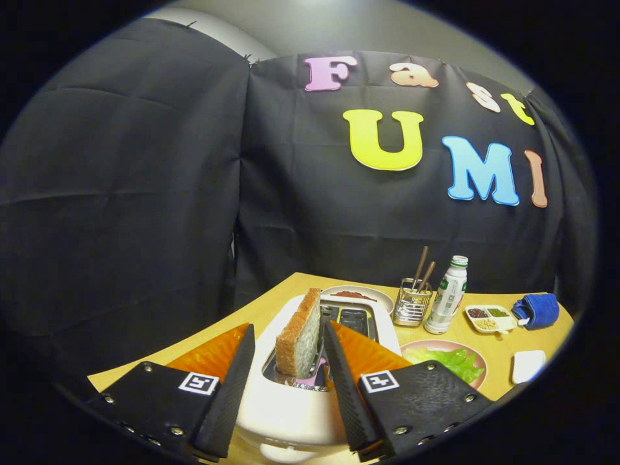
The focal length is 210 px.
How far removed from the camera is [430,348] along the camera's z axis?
0.273 metres

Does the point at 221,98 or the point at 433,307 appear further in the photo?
the point at 221,98

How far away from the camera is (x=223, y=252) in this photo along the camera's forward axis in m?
0.767

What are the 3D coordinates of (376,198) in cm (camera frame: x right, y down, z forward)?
(24.0, -13.8, 70.7)

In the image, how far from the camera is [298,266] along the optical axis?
31.79 inches

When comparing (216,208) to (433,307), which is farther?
(216,208)

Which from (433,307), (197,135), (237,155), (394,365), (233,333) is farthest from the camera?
(237,155)

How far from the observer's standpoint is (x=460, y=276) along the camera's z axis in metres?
0.328

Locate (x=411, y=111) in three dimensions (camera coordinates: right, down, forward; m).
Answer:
(0.431, -0.567, 0.630)

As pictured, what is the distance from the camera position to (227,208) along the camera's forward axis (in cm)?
77.6

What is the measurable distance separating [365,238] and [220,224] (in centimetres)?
54.5

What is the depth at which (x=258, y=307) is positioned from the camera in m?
0.452

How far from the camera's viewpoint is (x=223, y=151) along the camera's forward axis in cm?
71.1

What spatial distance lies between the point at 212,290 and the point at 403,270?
72.9 cm

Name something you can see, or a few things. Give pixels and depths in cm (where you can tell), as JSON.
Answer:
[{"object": "pink plate", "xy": [444, 344], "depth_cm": 26.3}, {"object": "wooden table", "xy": [272, 300], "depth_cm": 50.2}, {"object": "bread slice", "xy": [299, 336]}]

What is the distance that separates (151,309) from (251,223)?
558mm

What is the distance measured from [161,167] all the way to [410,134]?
34.56 inches

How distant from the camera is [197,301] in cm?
63.8
